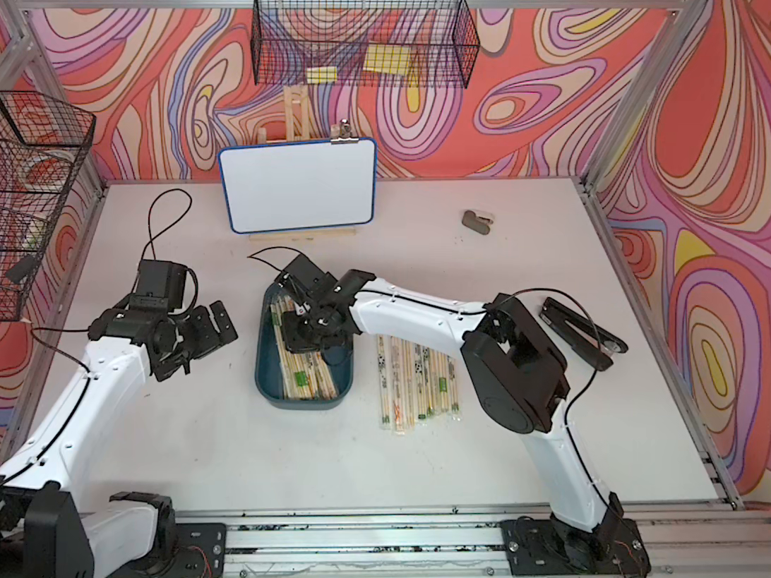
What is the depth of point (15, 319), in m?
0.693
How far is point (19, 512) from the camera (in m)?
0.429
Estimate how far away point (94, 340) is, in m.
0.563
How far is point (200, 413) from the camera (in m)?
0.888
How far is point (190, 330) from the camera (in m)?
0.735
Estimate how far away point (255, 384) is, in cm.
84.9
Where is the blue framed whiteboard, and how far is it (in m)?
(275, 196), 1.046 m
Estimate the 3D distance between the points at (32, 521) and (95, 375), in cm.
14.8
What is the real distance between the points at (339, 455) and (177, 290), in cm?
39.1
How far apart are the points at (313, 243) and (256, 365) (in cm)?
33.7
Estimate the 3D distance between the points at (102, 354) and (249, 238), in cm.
55.7
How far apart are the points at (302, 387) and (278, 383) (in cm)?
4.3
